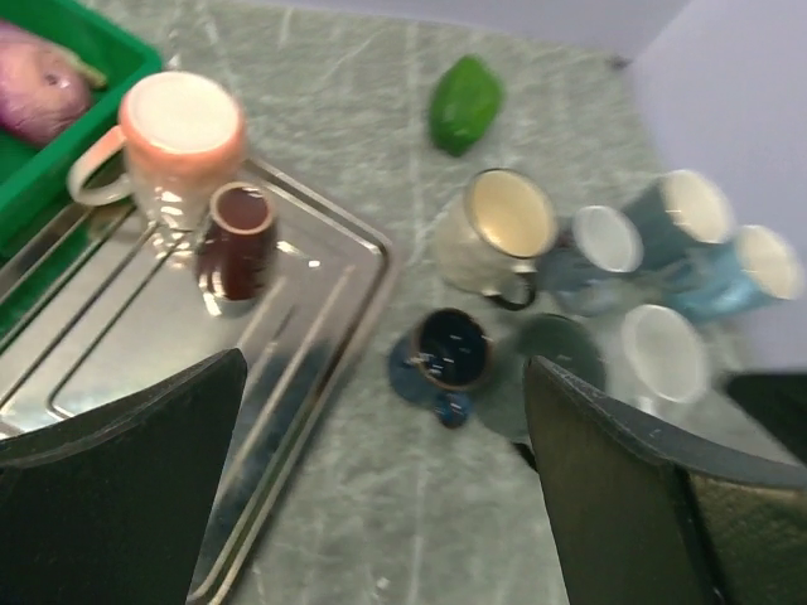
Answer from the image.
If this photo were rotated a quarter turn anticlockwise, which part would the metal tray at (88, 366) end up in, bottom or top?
bottom

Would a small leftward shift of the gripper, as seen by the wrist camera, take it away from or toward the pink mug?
toward

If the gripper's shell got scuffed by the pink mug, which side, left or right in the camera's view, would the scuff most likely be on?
left

